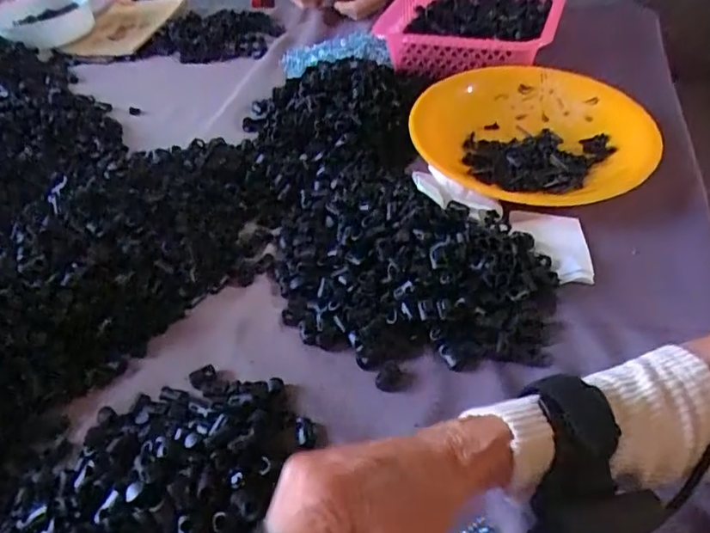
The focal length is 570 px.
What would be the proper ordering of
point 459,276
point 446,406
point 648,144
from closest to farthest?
1. point 446,406
2. point 459,276
3. point 648,144

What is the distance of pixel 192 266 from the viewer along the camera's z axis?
1.650 feet

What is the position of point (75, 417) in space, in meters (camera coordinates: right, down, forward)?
(-0.209, 0.113, 0.427)

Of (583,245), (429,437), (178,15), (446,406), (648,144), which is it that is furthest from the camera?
(178,15)

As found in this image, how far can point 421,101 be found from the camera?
634mm

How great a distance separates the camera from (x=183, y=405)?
41.6 centimetres

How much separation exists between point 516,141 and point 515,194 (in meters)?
0.112

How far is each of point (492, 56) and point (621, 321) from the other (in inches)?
14.24

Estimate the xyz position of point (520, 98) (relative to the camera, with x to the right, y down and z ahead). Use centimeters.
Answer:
(19.5, -19.8, 67.4)

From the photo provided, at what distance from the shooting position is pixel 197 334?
478 mm

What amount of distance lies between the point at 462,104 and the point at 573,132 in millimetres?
127

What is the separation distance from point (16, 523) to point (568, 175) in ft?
1.782

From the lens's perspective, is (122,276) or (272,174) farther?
(272,174)

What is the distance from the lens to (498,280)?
1.511 feet

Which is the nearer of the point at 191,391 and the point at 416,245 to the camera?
the point at 191,391

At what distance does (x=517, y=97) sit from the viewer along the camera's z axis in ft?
2.216

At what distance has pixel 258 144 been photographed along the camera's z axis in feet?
2.162

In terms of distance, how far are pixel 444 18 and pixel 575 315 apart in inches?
21.21

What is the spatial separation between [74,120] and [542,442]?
0.687m

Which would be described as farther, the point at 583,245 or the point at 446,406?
the point at 583,245

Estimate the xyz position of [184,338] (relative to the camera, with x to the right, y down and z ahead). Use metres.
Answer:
(-0.142, 0.060, 0.475)

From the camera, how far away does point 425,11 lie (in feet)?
2.881

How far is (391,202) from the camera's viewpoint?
521 mm
